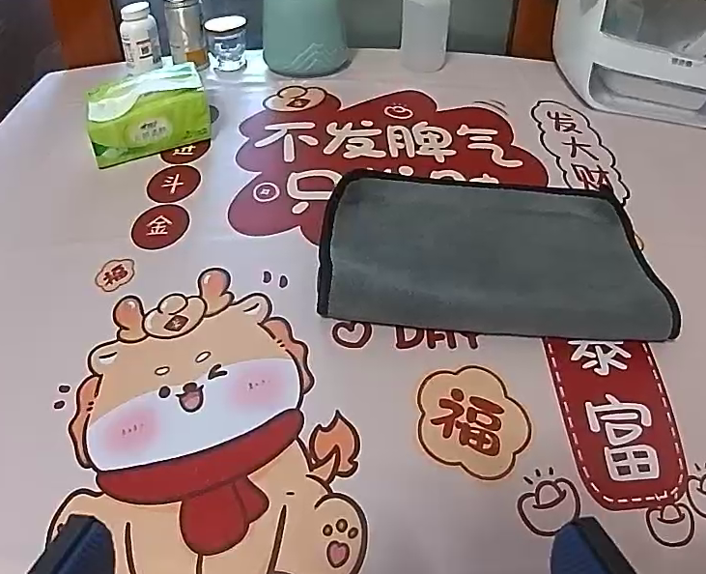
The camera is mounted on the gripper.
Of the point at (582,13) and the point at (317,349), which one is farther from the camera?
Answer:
The point at (582,13)
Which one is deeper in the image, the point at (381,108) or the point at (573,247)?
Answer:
The point at (381,108)
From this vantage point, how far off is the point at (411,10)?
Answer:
~72.0cm
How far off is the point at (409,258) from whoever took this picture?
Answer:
~48.4cm
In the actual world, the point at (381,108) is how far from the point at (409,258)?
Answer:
~28.6cm
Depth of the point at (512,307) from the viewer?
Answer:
~44.7cm
